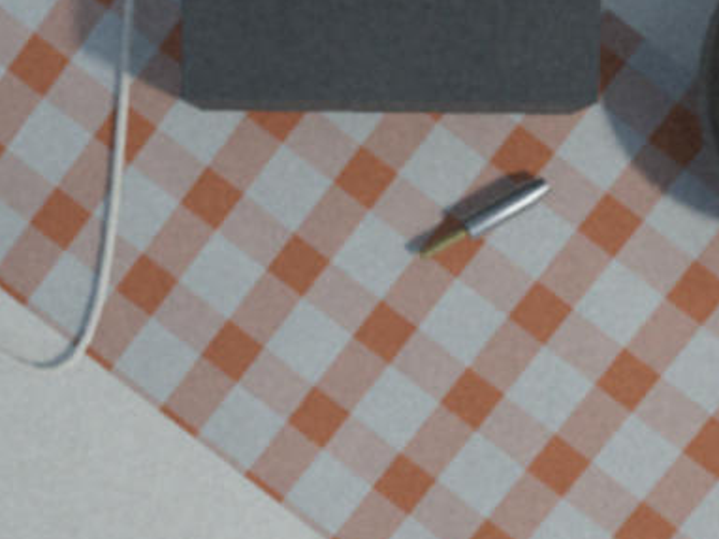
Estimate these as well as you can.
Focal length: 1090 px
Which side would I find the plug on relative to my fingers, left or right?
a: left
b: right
b
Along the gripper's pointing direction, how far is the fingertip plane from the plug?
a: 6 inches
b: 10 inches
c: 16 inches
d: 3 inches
b
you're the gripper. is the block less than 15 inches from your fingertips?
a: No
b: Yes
b
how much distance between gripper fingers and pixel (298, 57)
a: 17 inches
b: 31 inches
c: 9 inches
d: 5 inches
c
